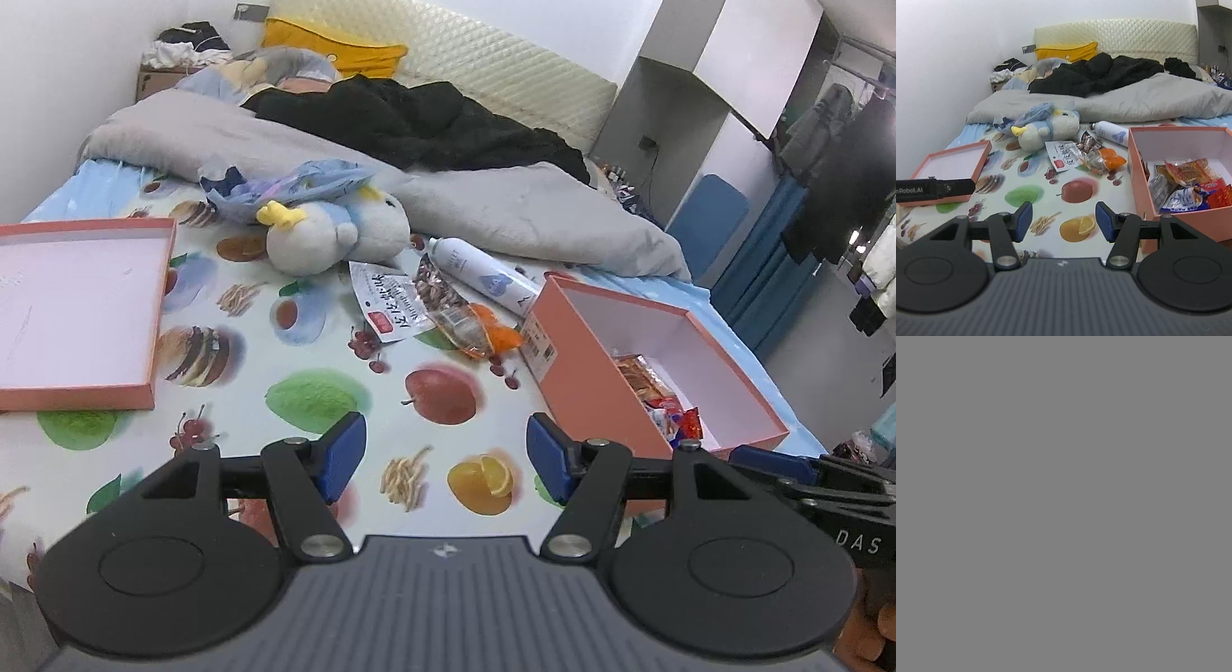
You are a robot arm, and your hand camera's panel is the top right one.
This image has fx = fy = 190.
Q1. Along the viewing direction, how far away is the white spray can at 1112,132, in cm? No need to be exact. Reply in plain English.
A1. The range from the camera to the white spray can at 1112,132 is 62 centimetres.

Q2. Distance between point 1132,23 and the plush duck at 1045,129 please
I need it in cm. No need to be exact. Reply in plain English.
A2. As the crow flies, point 1132,23 to the plush duck at 1045,129 is 174 centimetres.

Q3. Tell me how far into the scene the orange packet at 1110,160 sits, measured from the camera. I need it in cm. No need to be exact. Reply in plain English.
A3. The orange packet at 1110,160 has a depth from the camera of 53 centimetres.

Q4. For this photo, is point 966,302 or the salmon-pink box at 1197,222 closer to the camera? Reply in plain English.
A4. Looking at point 966,302 and the salmon-pink box at 1197,222, what sits nearer the lens is point 966,302.

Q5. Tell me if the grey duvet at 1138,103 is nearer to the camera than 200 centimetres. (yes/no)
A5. Yes.

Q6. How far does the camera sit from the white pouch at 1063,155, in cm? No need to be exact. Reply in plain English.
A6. From the viewpoint of this photo, the white pouch at 1063,155 is 61 centimetres away.

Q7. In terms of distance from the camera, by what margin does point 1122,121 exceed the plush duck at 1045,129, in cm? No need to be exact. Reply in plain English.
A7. From the viewpoint, point 1122,121 is farther than the plush duck at 1045,129 by approximately 10 centimetres.

